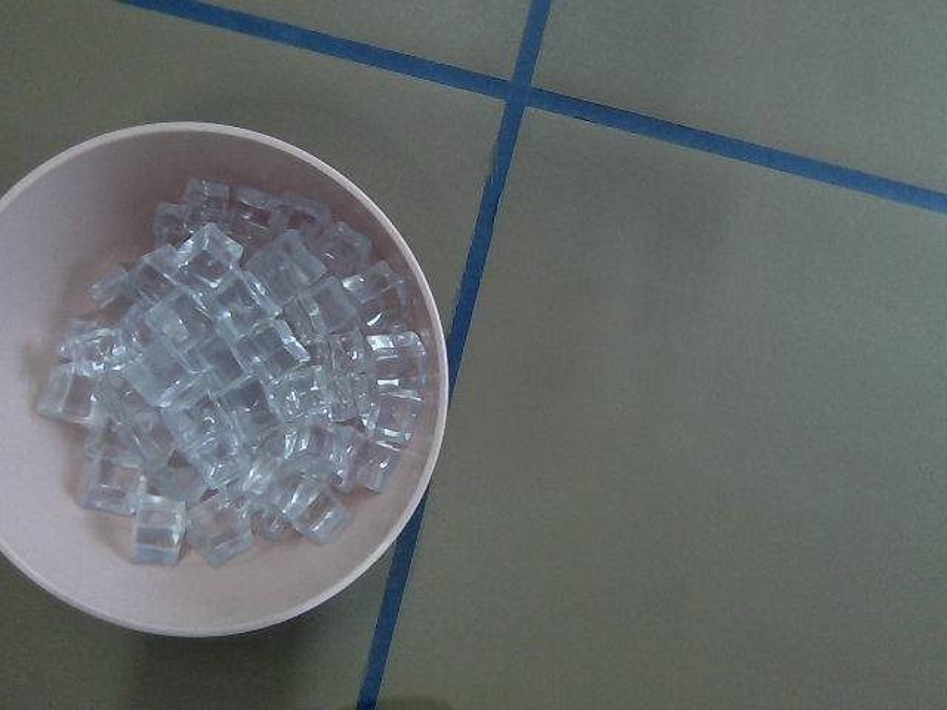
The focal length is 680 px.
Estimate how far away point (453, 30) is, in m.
0.36
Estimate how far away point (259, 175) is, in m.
0.30
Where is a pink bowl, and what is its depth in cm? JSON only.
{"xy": [77, 218], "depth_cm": 29.3}
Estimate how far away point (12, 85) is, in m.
0.35
